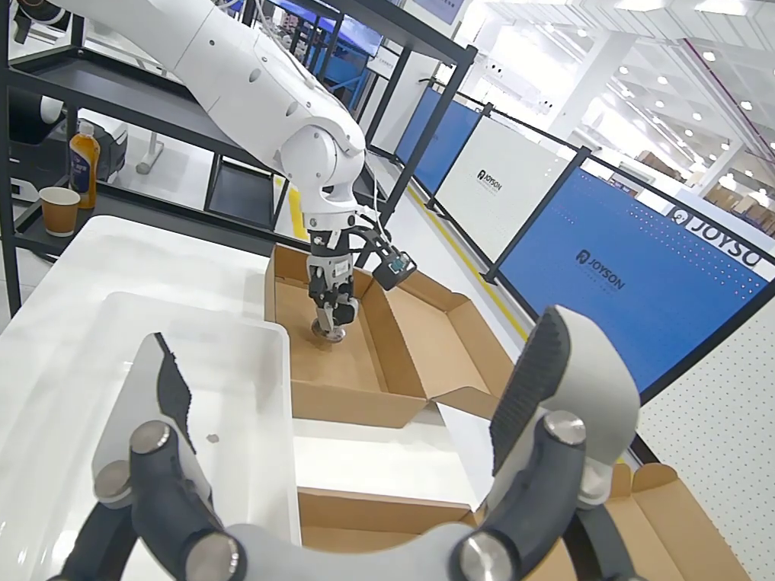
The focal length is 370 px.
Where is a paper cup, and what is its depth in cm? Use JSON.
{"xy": [60, 204], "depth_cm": 69.2}
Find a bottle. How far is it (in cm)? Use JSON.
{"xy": [84, 148], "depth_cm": 73.5}
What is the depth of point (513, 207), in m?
2.527
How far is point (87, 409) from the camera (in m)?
0.339
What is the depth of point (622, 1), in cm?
382.9
